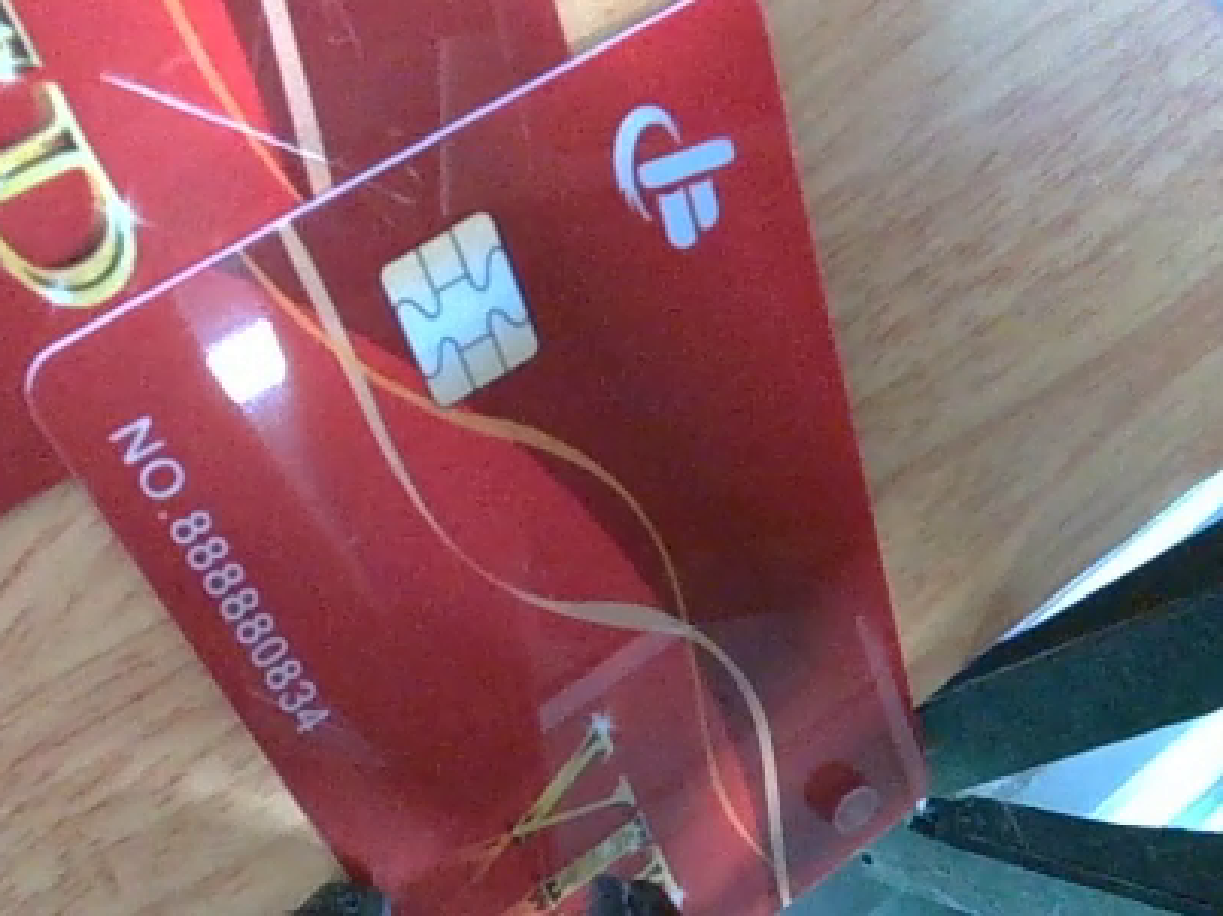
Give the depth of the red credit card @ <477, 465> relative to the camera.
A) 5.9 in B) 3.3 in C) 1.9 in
B
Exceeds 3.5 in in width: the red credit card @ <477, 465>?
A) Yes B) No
B
